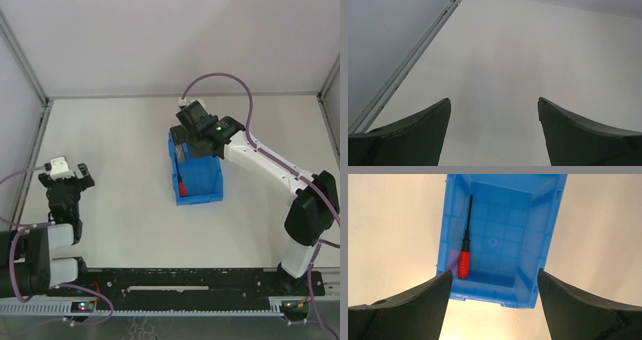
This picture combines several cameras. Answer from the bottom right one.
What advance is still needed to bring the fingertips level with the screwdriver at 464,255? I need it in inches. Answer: 4.4 inches
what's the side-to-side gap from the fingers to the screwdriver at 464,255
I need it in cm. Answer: left: 6.2 centimeters
